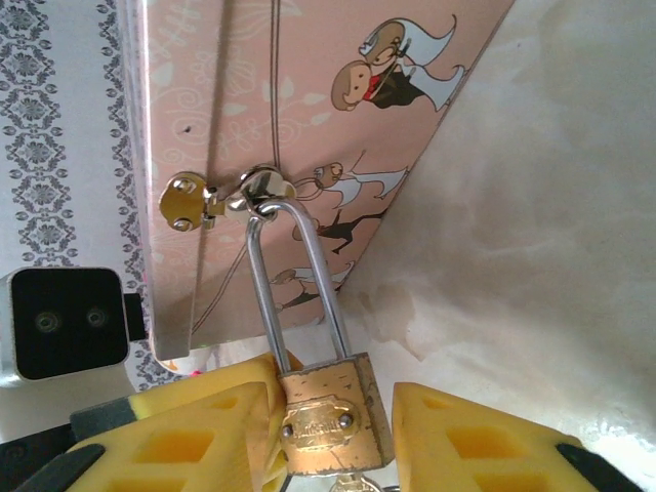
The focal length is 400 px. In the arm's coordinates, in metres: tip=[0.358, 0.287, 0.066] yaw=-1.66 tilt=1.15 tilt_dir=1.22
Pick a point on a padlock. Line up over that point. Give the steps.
Padlock: pixel (323, 426)
Spot straight below the gripper: (334, 398)
Offset right in the image ≈ 0.001 m
Offset up in the image ≈ -0.005 m
Image right, in the arm's axes = (cos(yaw), sin(yaw)) = (cos(-1.66), sin(-1.66)) = (-0.089, -0.996)
Image up, in the arm's axes = (-sin(yaw), cos(yaw)) = (0.996, -0.089)
Move = offset right × image right + offset up × image up = 0.001 × (-0.089, -0.996) + (-0.005) × (0.996, -0.089) = (-0.005, -0.001) m
Target = tip + move = (0.358, 0.287) + (-0.005, -0.001) = (0.353, 0.286) m
Distance to move = √((-0.005)² + (-0.001)²) = 0.005 m
Lined up already (within 0.02 m)? 0.005 < 0.02, so yes
